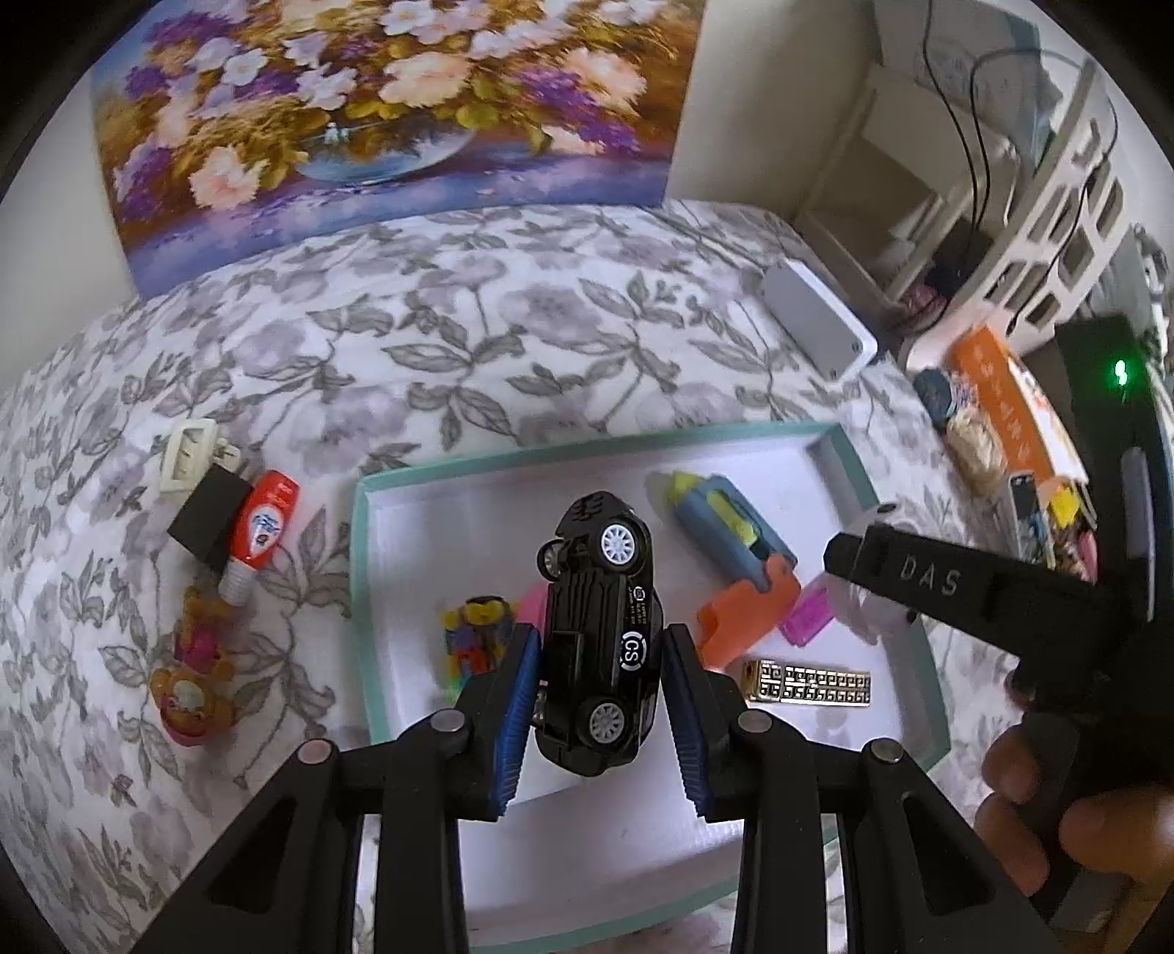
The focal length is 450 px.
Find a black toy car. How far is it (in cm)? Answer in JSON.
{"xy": [599, 624], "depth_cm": 10.1}
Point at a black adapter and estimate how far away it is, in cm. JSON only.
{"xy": [210, 522], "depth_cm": 17.0}
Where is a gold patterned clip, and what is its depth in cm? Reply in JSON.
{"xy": [808, 683], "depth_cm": 19.9}
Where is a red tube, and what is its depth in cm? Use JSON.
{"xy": [261, 529], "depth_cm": 18.4}
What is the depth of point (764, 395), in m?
0.298
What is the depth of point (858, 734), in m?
0.207
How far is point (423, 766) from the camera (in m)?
0.062
